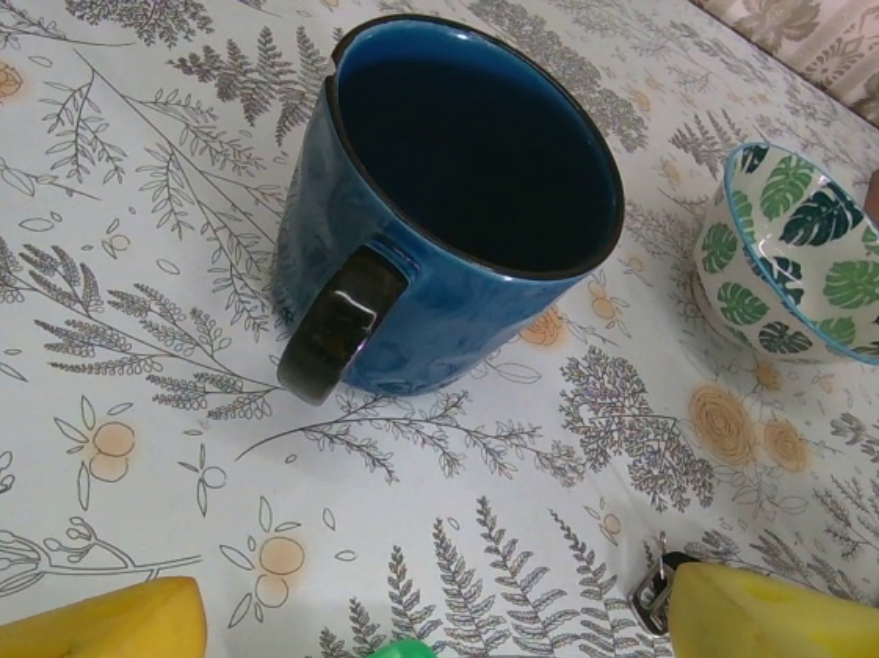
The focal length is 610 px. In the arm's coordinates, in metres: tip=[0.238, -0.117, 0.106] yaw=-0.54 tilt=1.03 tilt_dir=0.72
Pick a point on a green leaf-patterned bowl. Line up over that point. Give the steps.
Green leaf-patterned bowl: pixel (801, 281)
Going straight down, the gripper lands at: (285, 649)
Error right in the picture ≈ 0.260 m
Error up in the picture ≈ 0.189 m
Picture right, in the arm's axes = (cos(yaw), sin(yaw)) = (cos(-0.54), sin(-0.54)) = (0.858, -0.514)
Picture up, in the arm's axes = (-sin(yaw), cos(yaw)) = (0.514, 0.858)
Move = error right × picture right + error up × picture up = 0.260 × (0.858, -0.514) + 0.189 × (0.514, 0.858) = (0.320, 0.029) m
New position = tip + move = (0.238, -0.117) + (0.320, 0.029) = (0.558, -0.088) m
Length of the move = √(0.320² + 0.029²) = 0.321 m
Lined up already (within 0.02 m)? 0.321 ≥ 0.02, so no
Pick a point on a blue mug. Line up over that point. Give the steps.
Blue mug: pixel (456, 196)
Going straight down, the gripper lands at: (285, 649)
Error right in the picture ≈ 0.038 m
Error up in the picture ≈ 0.147 m
Picture right, in the arm's axes = (cos(yaw), sin(yaw)) = (cos(-0.54), sin(-0.54)) = (0.858, -0.514)
Picture up, in the arm's axes = (-sin(yaw), cos(yaw)) = (0.514, 0.858)
Move = error right × picture right + error up × picture up = 0.038 × (0.858, -0.514) + 0.147 × (0.514, 0.858) = (0.108, 0.107) m
New position = tip + move = (0.238, -0.117) + (0.108, 0.107) = (0.346, -0.010) m
Length of the move = √(0.108² + 0.107²) = 0.152 m
Lined up already (within 0.02 m)? 0.152 ≥ 0.02, so no
